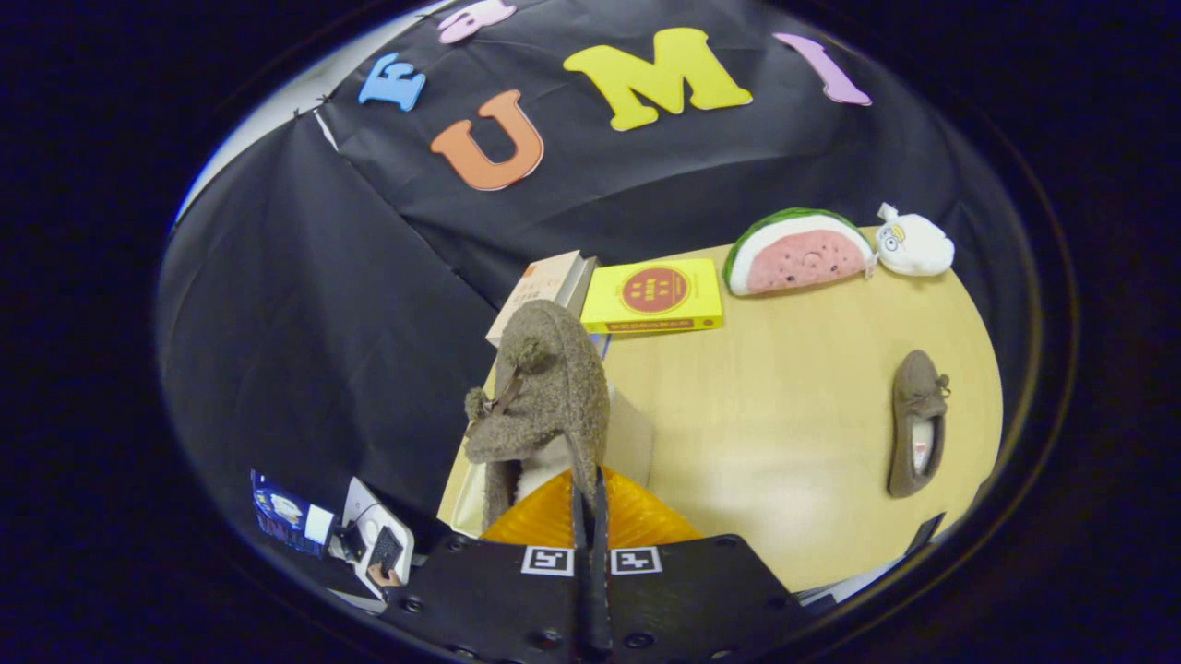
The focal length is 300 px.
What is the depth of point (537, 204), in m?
0.763
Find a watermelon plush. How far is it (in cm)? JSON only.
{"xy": [801, 250], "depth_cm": 39.9}
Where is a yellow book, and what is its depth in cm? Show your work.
Location: (658, 296)
Edge pixels: (585, 300), (719, 292)
Apparent span = √((719 − 585)² + (300 − 292)²) = 134 px
True span ≈ 26.5 cm
Depth = focal length × true span ÷ apparent span = 300 × 26.5 ÷ 134 = 59.3 cm
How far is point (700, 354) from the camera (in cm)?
49.3
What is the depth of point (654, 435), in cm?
42.5
